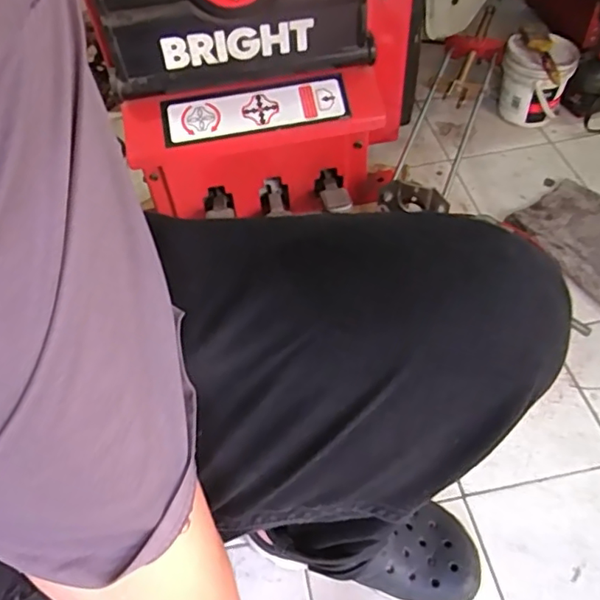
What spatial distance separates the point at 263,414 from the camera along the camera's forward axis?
267 mm

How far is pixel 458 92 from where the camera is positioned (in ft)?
3.367

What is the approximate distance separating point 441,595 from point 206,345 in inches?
18.03

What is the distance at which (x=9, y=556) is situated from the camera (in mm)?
225

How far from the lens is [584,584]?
60.7 cm

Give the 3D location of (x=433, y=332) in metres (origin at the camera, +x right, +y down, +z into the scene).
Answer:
(0.059, 0.014, 0.249)

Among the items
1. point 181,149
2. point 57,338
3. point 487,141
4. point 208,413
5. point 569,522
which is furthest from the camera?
point 487,141

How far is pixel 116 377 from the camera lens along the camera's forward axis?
209 mm

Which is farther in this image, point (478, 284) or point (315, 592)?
point (315, 592)

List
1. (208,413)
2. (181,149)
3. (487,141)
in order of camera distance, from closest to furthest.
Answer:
(208,413)
(181,149)
(487,141)

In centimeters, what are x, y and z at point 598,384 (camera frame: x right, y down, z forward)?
(40.0, 11.3, 75.6)

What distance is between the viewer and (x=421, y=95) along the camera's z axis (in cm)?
117.7

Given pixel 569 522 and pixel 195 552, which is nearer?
pixel 195 552

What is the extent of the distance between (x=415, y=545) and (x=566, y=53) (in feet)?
2.928

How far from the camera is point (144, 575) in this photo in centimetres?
24.1

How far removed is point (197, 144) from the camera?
736mm

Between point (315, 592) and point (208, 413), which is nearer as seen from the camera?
point (208, 413)

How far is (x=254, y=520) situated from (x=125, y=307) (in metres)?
0.150

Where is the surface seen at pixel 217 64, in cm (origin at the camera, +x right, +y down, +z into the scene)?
(-10.4, -29.7, 71.4)

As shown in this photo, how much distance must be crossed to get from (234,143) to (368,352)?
54.8 cm

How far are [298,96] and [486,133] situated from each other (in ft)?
1.652

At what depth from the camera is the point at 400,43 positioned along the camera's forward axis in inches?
44.79

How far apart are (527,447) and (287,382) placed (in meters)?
0.556
